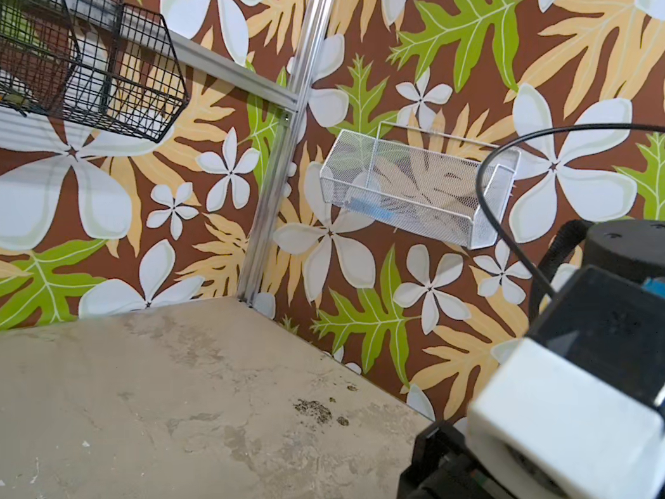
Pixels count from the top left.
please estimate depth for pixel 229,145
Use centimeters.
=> 80.6 cm
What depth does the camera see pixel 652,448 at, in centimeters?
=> 6.9 cm
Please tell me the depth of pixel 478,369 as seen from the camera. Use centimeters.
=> 69.1 cm
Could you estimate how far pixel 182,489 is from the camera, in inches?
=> 16.3 in
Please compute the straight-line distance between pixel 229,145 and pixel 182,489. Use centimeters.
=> 55.3 cm
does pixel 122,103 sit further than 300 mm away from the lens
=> Yes
